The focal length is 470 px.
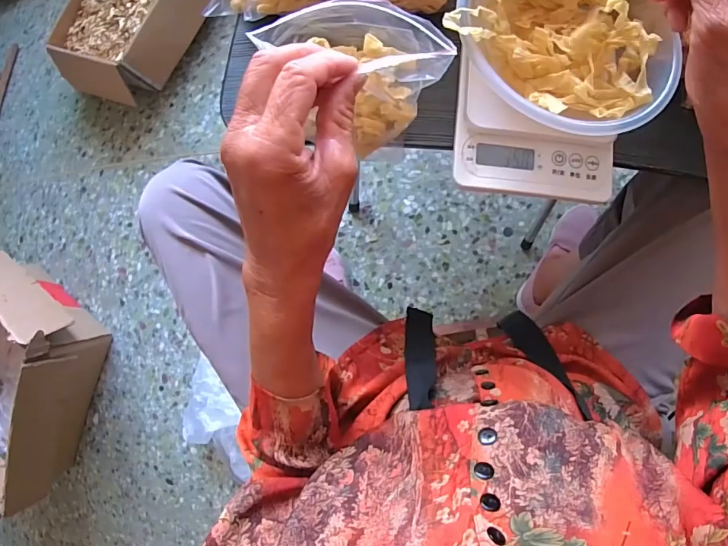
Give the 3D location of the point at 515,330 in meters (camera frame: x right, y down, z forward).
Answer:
(0.173, 0.066, 0.515)

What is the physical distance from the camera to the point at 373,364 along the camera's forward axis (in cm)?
47.1

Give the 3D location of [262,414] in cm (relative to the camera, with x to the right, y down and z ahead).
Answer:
(-7.6, 9.9, 32.1)

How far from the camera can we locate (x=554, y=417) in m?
0.299

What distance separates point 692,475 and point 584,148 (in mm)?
276

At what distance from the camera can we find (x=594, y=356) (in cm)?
43.2

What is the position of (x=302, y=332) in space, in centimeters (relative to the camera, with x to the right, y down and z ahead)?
(-3.8, 3.5, 28.4)

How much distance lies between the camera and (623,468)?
272 mm

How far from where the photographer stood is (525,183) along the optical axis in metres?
0.351

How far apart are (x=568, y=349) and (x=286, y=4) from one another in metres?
0.423

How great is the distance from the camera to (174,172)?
1.560 feet

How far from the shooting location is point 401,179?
2.923 feet

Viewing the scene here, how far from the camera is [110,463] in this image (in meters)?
1.013

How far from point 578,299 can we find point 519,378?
5.35 inches

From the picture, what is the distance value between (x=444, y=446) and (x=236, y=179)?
8.38 inches

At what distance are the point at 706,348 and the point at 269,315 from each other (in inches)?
11.97

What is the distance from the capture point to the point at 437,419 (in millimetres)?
311
